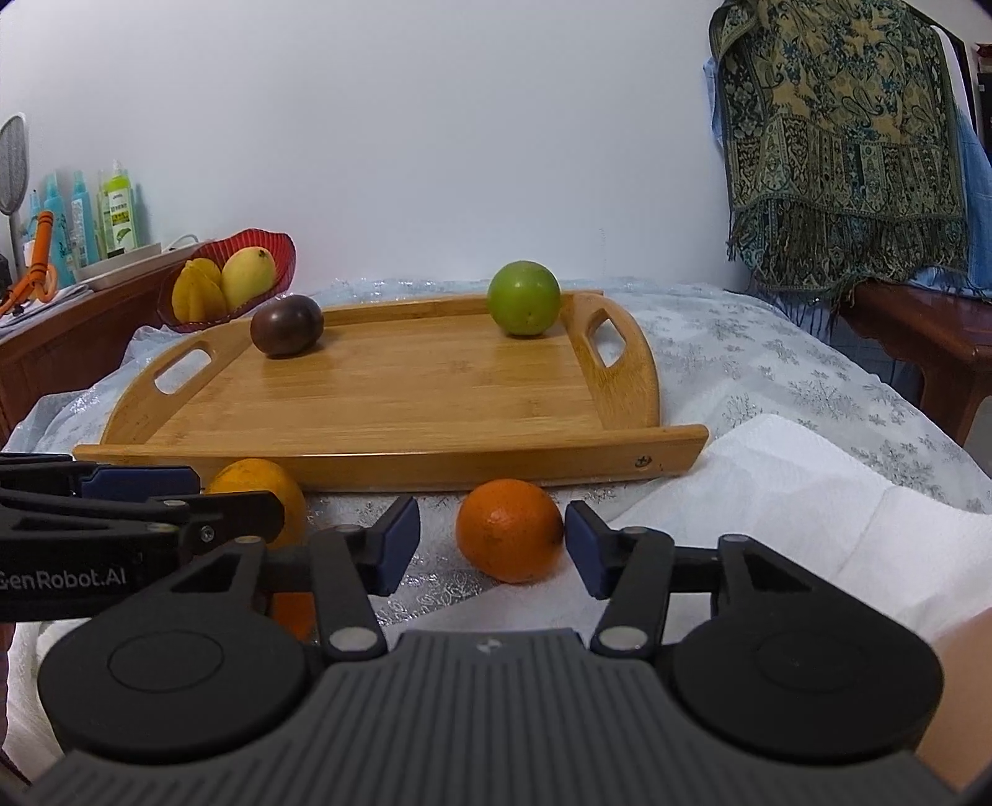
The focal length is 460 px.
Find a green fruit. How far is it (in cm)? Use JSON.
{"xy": [525, 295], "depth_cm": 33.6}
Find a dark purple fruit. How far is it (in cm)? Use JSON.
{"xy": [287, 325], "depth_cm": 34.8}
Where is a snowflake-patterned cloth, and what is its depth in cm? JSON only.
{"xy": [731, 359], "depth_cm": 33.0}
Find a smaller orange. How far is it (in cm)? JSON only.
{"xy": [508, 524], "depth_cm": 15.2}
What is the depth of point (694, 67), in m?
0.57
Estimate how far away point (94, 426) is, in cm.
30.4
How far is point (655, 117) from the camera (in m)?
0.63
